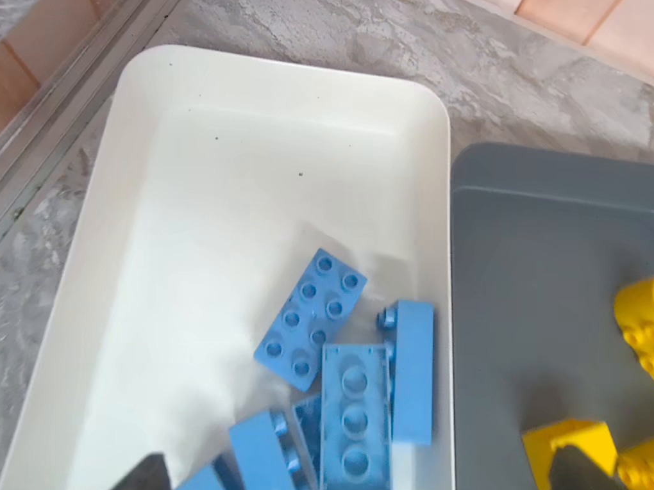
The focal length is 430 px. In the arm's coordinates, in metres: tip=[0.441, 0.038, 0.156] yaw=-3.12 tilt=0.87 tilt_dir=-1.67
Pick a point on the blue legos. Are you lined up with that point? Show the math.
Blue legos: pixel (355, 424)
Going straight down, the gripper lands at: (322, 448)
Error right in the picture: about 0.015 m
Error up in the picture: about 0.010 m
Picture right, in the arm's axes = (cos(yaw), sin(yaw)) = (cos(-3.12), sin(-3.12)) = (-1.000, -0.022)
Picture up, in the arm's axes = (-sin(yaw), cos(yaw)) = (0.022, -1.000)
Move = error right * picture right + error up * picture up = 0.015 * (-1.000, -0.022) + 0.010 * (0.022, -1.000) = (-0.015, -0.010) m
New position = tip + move = (0.441, 0.038) + (-0.015, -0.010) = (0.426, 0.028) m
Distance to move = sqrt((-0.015)^2 + (-0.010)^2) = 0.018 m
Lined up (within 0.02 m)? 0.018 < 0.02, so yes
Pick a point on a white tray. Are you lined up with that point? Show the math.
White tray: pixel (224, 110)
Going straight down, the gripper lands at: (322, 448)
Error right in the picture: about -0.065 m
Error up in the picture: about 0.180 m
Picture right, in the arm's axes = (cos(yaw), sin(yaw)) = (cos(-3.12), sin(-3.12)) = (-1.000, -0.022)
Picture up, in the arm's axes = (-sin(yaw), cos(yaw)) = (0.022, -1.000)
Move = error right * picture right + error up * picture up = -0.065 * (-1.000, -0.022) + 0.180 * (0.022, -1.000) = (0.069, -0.179) m
New position = tip + move = (0.441, 0.038) + (0.069, -0.179) = (0.510, -0.141) m
Distance to move = sqrt(0.069^2 + (-0.179)^2) = 0.192 m
Lined up (within 0.02 m)? 0.192 >= 0.02, so no
